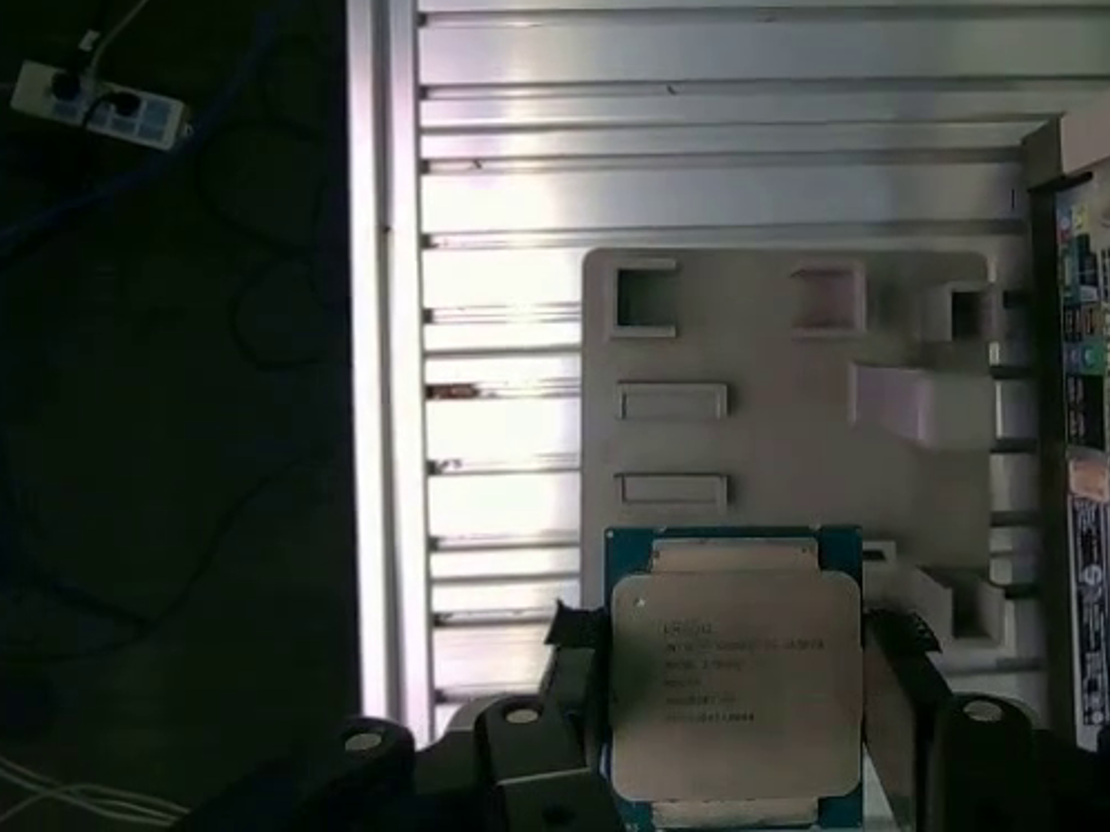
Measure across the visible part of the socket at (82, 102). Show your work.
True size ~ 24.4 cm
Opposite edges: (16, 84), (186, 130)
Size in pixels = sqrt((186 - 16)**2 + (130 - 84)**2) = 176 px
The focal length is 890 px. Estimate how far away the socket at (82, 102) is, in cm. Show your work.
Distance = focal length * true size / size in pixels = 890 * 24.4 / 176 = 123.4 cm
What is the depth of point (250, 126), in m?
1.266
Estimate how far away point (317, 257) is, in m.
1.265
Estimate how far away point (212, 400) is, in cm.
125.1
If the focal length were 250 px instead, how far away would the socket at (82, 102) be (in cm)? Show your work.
Distance = focal length * true size / size in pixels = 250 * 24.4 / 176 = 34.7 cm
